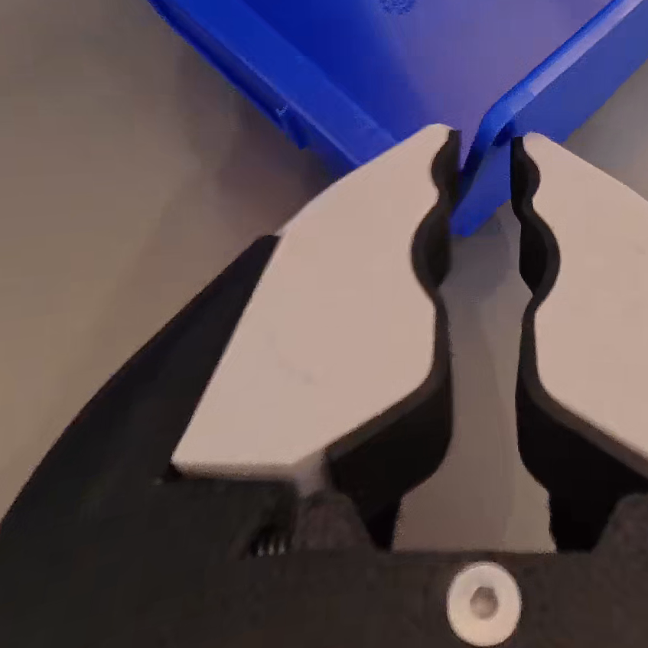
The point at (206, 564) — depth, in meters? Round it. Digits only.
0.07

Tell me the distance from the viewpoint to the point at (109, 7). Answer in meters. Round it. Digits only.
0.27

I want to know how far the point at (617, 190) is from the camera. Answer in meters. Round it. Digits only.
0.10

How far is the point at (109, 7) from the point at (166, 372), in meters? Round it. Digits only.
0.24

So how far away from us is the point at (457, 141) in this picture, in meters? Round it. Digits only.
0.12

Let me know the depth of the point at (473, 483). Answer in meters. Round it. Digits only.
0.19

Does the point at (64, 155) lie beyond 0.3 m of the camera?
No

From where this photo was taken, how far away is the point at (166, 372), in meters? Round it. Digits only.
0.08

